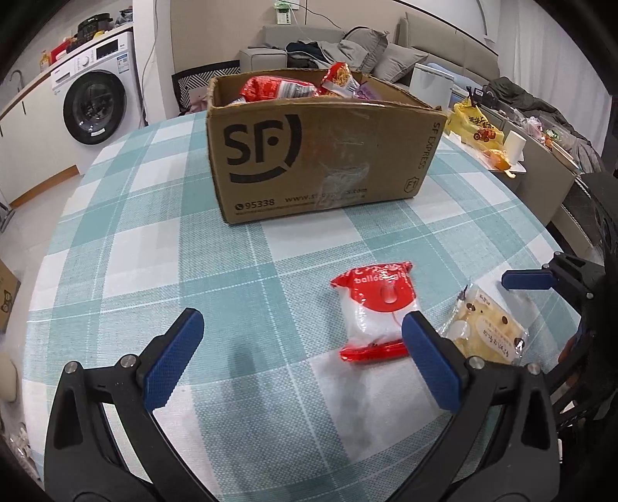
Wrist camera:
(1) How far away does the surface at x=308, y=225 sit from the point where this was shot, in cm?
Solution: ~22 cm.
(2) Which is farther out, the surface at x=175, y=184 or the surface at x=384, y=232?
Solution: The surface at x=175, y=184.
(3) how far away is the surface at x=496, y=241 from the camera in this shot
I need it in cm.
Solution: ~22 cm.
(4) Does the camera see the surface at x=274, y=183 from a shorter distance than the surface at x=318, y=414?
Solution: Nope.
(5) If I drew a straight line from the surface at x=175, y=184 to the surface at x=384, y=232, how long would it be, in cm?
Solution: ~25 cm.
